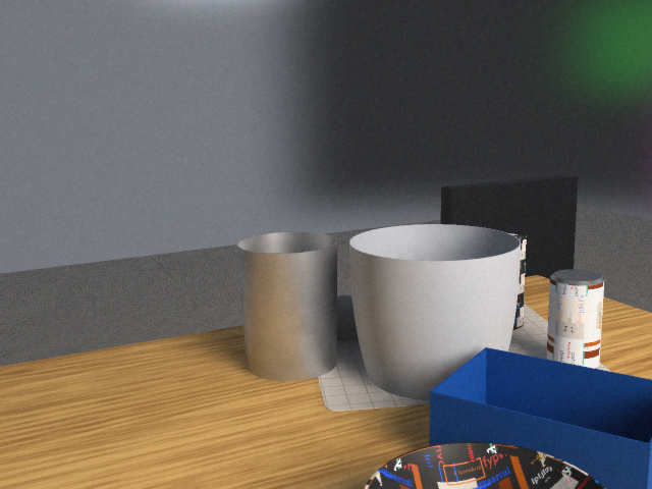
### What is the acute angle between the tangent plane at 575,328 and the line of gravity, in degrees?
0

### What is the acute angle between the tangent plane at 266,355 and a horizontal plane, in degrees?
88

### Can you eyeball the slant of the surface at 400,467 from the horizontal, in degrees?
48

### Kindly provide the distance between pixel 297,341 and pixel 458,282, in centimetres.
23

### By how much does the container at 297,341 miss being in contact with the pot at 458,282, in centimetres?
2

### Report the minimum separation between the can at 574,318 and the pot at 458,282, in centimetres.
5

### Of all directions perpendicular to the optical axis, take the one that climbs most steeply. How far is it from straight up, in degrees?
13

